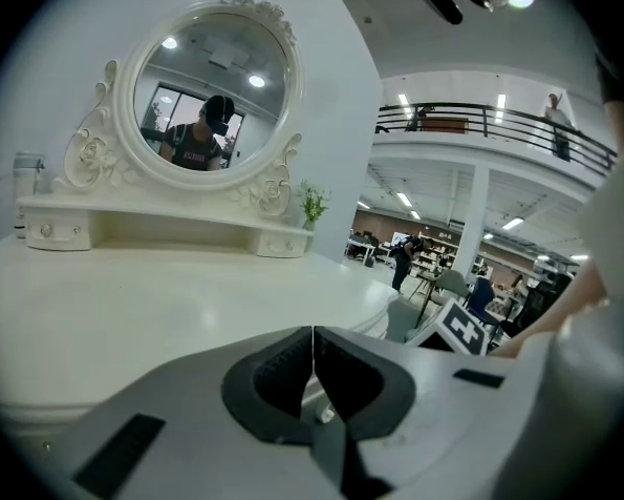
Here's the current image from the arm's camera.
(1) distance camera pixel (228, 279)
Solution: About 25.4 cm.
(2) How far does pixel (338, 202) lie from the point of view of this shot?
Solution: About 79.0 cm.
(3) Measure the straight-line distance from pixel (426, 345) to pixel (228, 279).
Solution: About 29.1 cm.
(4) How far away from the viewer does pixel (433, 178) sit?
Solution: About 261.5 cm.
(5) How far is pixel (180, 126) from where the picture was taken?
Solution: About 26.5 cm.
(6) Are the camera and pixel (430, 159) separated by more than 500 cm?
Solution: No.
